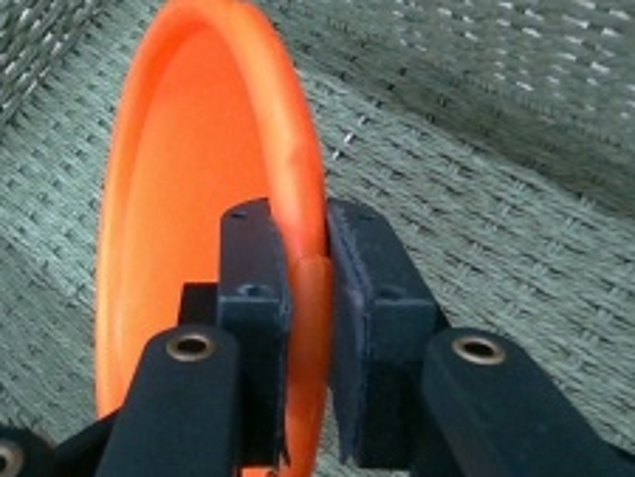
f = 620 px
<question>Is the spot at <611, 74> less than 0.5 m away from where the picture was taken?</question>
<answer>Yes</answer>
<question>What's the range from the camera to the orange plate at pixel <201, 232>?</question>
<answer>Depth: 0.201 m.</answer>
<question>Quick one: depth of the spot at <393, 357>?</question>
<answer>Close to 0.076 m.</answer>
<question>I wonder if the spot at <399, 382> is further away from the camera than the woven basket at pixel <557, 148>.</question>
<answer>No</answer>
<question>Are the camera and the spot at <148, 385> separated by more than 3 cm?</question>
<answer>Yes</answer>
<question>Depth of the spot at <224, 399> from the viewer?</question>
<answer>About 0.062 m.</answer>
